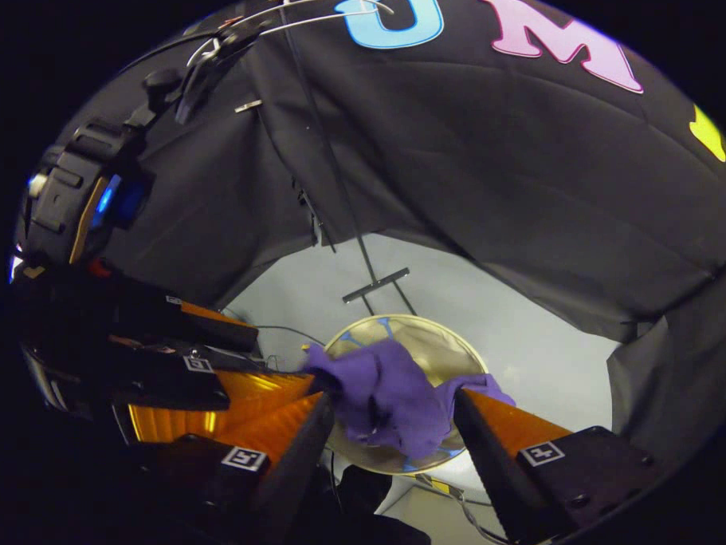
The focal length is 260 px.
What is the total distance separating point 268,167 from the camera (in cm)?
95.2

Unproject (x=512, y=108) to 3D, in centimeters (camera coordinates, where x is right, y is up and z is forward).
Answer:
(31.6, 42.5, 37.3)

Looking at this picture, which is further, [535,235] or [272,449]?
[535,235]

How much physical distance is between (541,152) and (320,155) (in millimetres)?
810

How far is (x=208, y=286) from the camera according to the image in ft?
3.647

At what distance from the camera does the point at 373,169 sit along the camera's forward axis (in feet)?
2.737

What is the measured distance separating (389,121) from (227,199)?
72.8 centimetres

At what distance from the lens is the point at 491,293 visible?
0.806 m

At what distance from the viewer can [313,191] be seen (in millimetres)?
1089

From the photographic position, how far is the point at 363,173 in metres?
0.885

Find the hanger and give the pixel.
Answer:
[292,14]

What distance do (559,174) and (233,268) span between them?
131.0 centimetres

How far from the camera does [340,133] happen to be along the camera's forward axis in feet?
2.567

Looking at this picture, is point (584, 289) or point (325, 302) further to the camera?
point (325, 302)

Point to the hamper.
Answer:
(434, 345)

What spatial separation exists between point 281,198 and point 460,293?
887mm

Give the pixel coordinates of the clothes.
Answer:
(386, 393)

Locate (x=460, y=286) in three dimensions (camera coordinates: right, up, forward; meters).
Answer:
(0.351, -0.057, 0.867)

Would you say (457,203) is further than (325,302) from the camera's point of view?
No

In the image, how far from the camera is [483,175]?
0.577m
